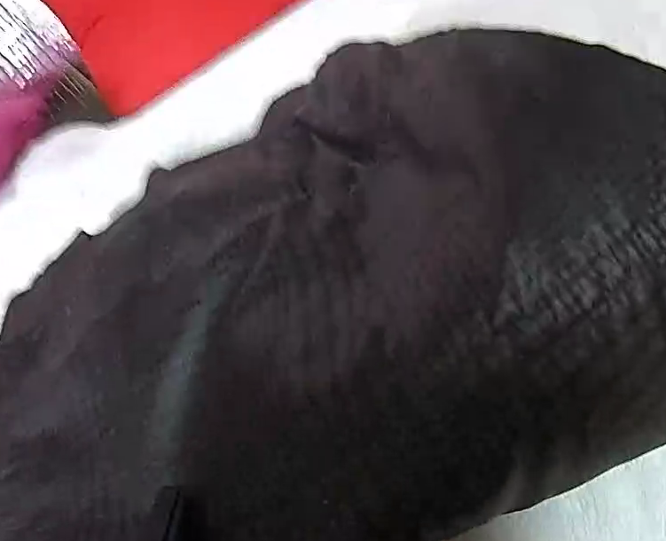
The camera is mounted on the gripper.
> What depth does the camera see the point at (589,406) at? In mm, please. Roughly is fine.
98 millimetres
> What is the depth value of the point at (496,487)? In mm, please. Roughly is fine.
100 millimetres
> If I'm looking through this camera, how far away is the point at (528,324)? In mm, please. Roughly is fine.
102 millimetres
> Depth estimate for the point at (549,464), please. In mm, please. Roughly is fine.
100 millimetres
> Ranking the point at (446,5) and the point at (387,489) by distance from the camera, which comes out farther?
the point at (446,5)
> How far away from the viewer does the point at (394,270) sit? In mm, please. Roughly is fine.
130 millimetres
